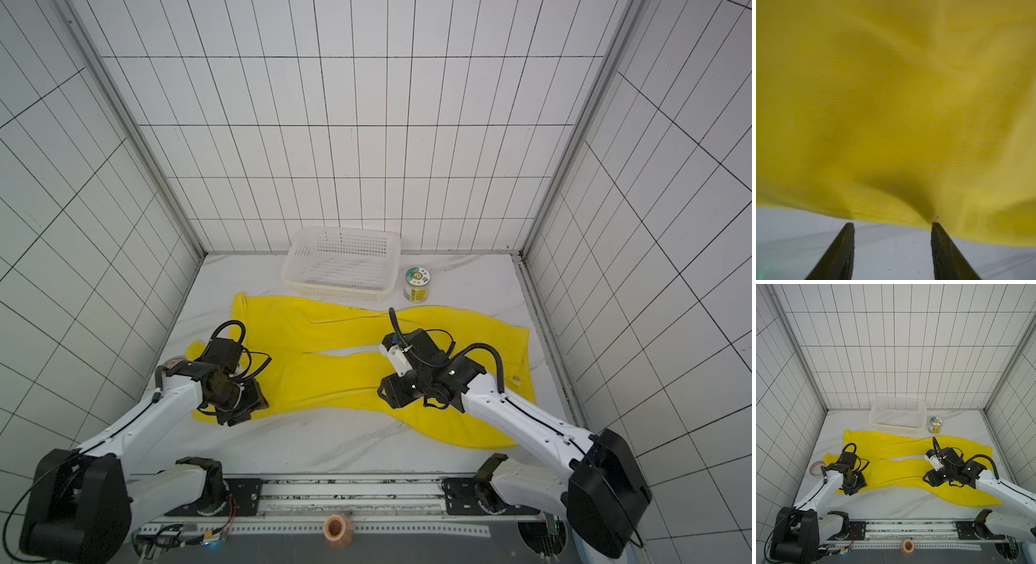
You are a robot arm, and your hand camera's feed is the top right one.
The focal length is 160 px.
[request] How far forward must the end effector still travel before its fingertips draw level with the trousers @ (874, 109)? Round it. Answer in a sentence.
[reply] Counting only the direction the gripper points, the trousers @ (874, 109) is ahead of the jaw tips by 2 cm.
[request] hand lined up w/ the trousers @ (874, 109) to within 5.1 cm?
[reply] nope
